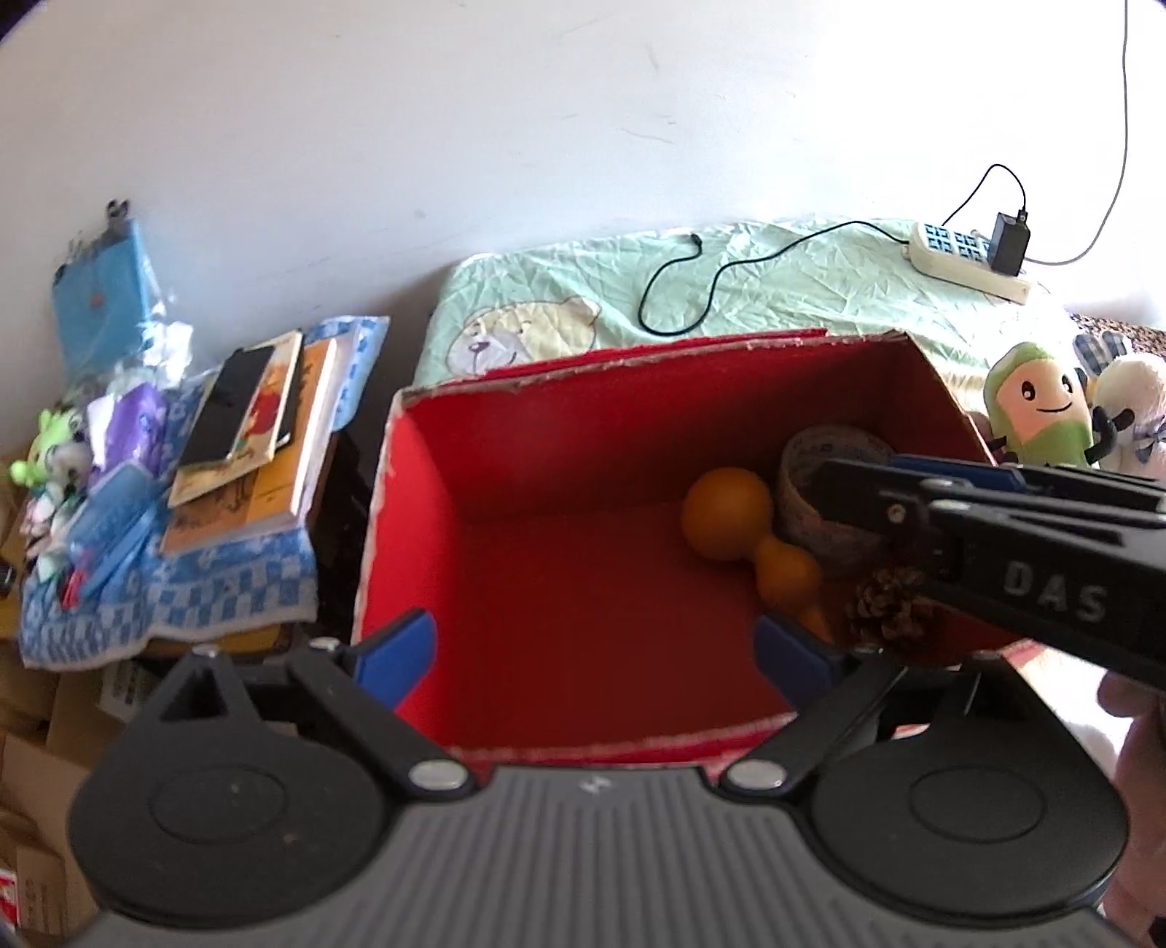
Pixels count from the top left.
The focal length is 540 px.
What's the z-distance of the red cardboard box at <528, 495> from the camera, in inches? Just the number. 13.3
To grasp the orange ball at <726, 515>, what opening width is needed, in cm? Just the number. 5.3
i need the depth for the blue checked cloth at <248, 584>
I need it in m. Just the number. 0.383
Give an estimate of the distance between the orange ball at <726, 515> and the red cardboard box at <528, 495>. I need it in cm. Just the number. 12.3
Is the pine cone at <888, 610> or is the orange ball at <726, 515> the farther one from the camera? orange ball
